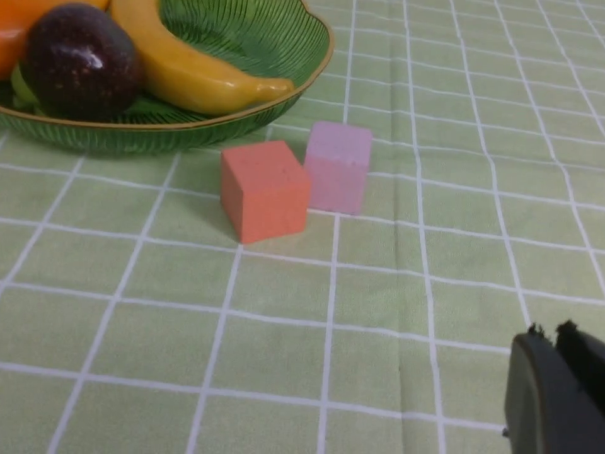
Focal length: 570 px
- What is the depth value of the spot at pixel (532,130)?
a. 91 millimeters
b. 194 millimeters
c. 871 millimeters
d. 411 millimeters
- d. 411 millimeters
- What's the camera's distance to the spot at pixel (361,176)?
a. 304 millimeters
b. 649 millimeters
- a. 304 millimeters
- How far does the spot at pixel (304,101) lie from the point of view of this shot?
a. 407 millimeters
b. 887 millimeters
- a. 407 millimeters
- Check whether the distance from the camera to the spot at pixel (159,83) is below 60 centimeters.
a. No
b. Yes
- b. Yes
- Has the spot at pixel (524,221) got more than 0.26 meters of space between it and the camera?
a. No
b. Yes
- b. Yes
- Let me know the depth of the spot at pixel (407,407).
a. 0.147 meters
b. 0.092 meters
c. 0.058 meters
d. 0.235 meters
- d. 0.235 meters
